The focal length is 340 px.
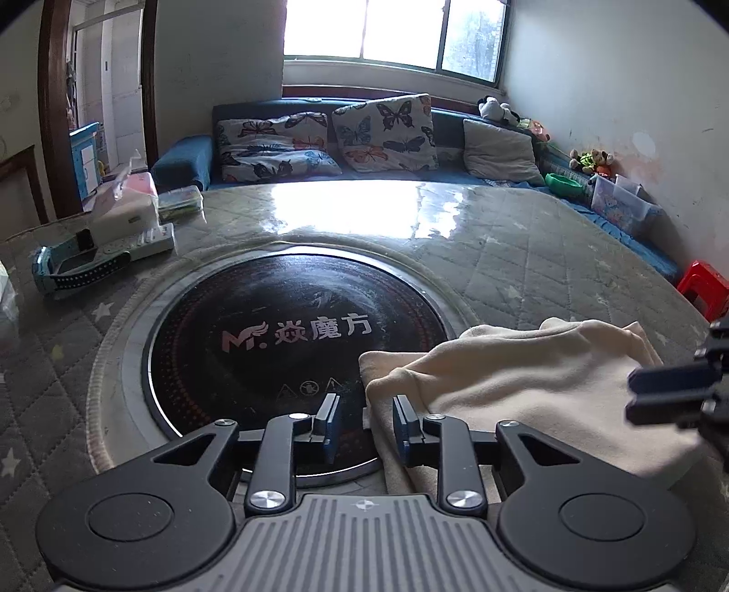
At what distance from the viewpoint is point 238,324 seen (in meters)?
0.253

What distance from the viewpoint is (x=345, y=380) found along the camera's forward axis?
22.0cm

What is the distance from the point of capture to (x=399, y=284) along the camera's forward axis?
312 mm

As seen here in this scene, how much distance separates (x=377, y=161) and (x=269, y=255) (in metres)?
1.649

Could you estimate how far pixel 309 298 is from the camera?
285 millimetres

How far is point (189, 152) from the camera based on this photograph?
1194 millimetres

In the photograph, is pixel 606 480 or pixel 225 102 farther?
pixel 225 102

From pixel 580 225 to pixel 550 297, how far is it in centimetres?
34.2

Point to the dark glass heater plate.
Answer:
[291, 337]

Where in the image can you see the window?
(396, 32)

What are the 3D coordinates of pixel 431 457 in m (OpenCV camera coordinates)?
(0.020, 0.043, 0.096)

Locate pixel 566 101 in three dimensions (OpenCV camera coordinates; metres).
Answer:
(1.580, -1.705, 1.907)

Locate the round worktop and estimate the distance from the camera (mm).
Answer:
(523,254), 390 mm

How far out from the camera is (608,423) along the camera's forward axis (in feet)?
0.541

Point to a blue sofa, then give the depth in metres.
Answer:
(182, 164), 1.072 metres

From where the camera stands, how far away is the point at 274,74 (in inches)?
61.82

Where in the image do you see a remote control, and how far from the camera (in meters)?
(146, 239), 0.313 meters

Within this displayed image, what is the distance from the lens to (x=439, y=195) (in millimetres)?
529

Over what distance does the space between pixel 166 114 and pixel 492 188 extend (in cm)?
189.9

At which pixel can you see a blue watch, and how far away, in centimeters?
[77,269], 26.1 centimeters

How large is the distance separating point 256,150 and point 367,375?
167.1cm

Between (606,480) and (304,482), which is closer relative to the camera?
(606,480)
